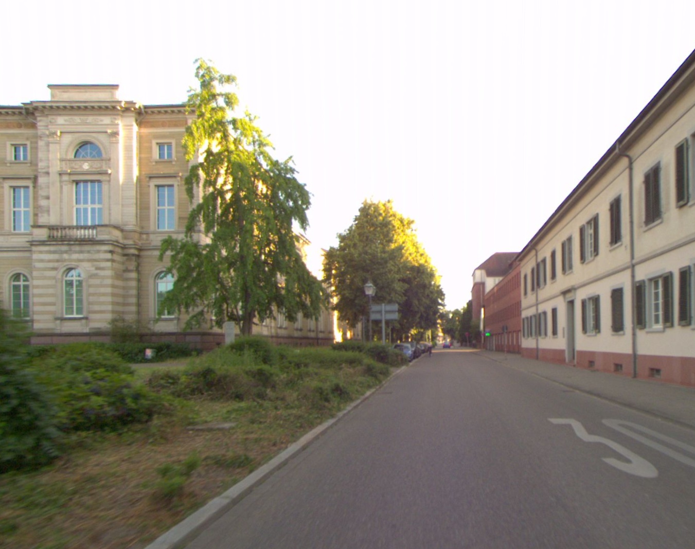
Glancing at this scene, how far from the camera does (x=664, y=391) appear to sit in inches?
435

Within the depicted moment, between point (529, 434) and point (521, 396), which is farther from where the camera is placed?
point (521, 396)

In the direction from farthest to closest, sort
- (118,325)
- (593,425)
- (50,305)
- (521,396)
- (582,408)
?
1. (50,305)
2. (118,325)
3. (521,396)
4. (582,408)
5. (593,425)

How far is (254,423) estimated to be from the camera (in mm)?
8216

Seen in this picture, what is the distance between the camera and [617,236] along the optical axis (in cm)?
1683

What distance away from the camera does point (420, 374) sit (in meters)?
22.2

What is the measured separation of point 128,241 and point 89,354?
28.4 m

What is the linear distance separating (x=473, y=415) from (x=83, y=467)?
6743 mm

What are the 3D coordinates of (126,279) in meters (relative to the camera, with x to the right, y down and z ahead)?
(-14.75, 0.64, 36.69)

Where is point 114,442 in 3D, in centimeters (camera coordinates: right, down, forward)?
(-317, 241, 711)

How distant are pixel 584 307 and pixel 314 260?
5278cm

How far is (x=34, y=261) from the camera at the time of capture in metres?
36.6

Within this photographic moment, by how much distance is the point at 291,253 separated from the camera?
1150 inches

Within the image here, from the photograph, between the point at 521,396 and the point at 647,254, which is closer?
the point at 521,396

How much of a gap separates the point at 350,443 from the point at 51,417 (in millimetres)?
3939

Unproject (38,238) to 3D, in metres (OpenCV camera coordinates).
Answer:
(-19.91, -1.98, 36.85)

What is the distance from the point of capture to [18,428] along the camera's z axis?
5.09 metres

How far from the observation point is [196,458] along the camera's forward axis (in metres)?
6.53

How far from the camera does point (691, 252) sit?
441 inches

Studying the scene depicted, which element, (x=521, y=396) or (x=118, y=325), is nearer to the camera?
(x=521, y=396)

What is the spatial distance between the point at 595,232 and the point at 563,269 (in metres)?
5.83

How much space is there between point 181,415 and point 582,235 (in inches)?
760

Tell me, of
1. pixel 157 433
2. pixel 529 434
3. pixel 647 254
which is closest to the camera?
pixel 157 433
